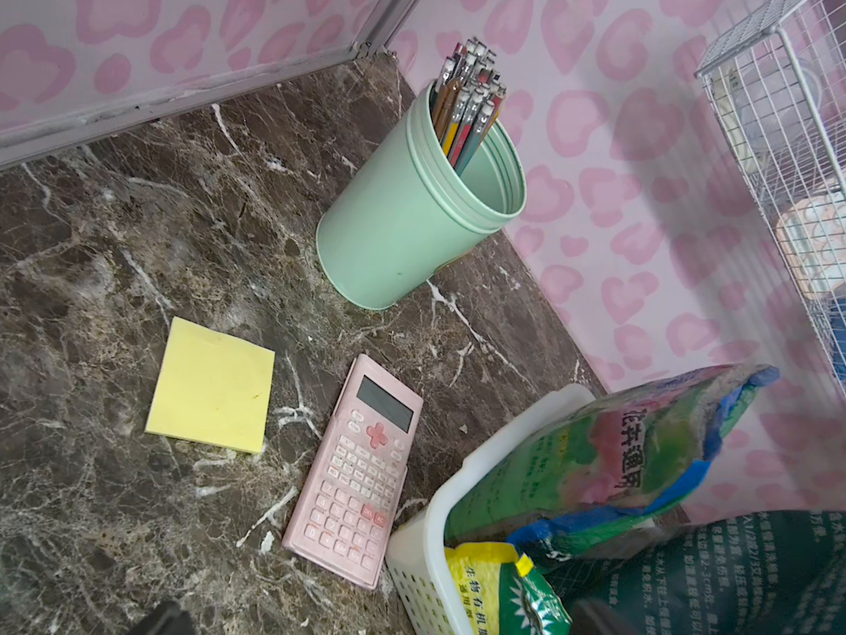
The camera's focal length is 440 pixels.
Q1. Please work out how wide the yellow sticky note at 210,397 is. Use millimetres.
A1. It measures about 74 millimetres.

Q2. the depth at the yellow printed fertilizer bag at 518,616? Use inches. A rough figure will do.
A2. Its depth is about 10 inches.

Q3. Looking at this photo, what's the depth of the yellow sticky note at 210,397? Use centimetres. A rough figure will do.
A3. It's 30 centimetres away.

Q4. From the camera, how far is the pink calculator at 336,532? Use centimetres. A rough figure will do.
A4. It's 32 centimetres away.

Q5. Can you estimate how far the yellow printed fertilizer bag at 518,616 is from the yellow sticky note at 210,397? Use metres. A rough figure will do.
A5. They're about 0.24 metres apart.

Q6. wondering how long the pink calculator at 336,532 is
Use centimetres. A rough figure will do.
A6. I make the pink calculator at 336,532 about 16 centimetres.

